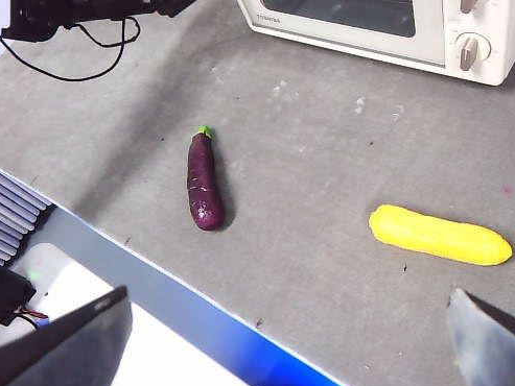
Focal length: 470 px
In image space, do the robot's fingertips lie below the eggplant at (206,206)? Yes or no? Yes.
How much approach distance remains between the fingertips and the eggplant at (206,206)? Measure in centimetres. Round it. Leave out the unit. 39
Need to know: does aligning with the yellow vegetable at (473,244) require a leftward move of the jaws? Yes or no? No.
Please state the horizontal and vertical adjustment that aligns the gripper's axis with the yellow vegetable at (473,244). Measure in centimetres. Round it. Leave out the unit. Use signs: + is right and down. 17, 12
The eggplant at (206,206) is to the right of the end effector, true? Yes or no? No.
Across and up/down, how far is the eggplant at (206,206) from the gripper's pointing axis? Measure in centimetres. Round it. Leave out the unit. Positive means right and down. -10, 12
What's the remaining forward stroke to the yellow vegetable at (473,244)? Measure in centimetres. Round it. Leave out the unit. 28
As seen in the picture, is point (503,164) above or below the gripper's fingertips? Above.
